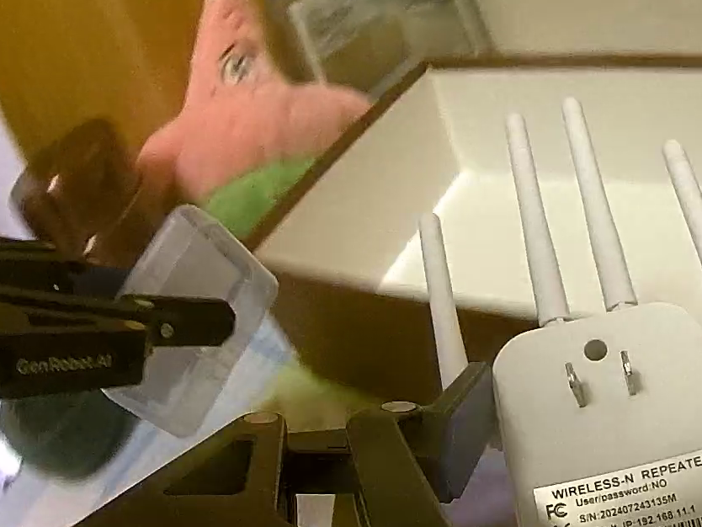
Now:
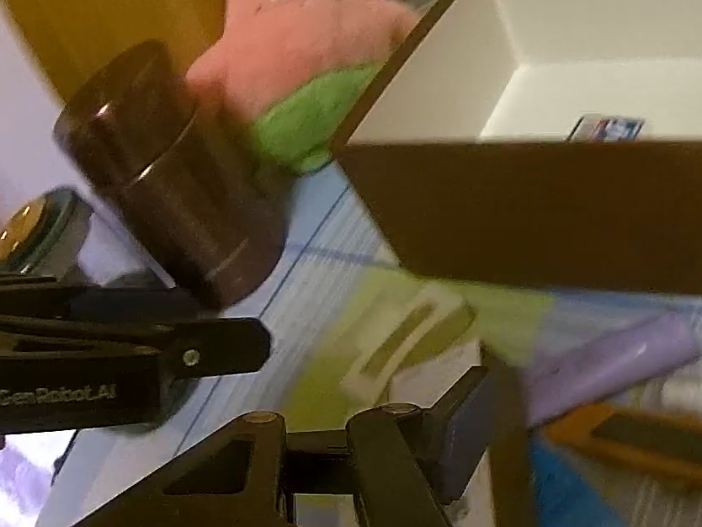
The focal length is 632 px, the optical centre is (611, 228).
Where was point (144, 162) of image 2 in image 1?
[89, 235]
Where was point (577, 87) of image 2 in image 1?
[511, 202]
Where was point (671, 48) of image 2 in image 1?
[608, 169]
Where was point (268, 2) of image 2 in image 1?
[223, 86]
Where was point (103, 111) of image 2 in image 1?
[53, 184]
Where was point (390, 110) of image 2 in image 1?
[302, 226]
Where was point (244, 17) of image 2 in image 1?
[200, 97]
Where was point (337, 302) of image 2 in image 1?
[252, 393]
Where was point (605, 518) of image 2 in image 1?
out of view
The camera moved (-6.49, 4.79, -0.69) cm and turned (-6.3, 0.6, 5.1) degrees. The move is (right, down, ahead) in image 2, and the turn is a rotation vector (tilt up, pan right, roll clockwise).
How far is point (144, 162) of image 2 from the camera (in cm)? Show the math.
Match in image 1: (89, 235)
Lens distortion: too large to triangulate
Depth by eye ≈ 33.3 cm
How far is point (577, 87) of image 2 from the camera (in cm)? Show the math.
Match in image 1: (511, 202)
Lens distortion: small
Without the rotation = (511, 202) rotated by (6.3, -0.6, -5.1) degrees = (498, 141)
Shift in x = 498 − 577 = -79 px
Pixels from centre = 498 − 611 = -113 px
Depth = (focal length × move right − pixels from centre × move ahead) / shift = (632 × (-6.49) − (-113) × (-0.69)) / (-79) = (-4101.68 − 77.97) / (-79) = -4179.65 / (-79) = 52.9 cm
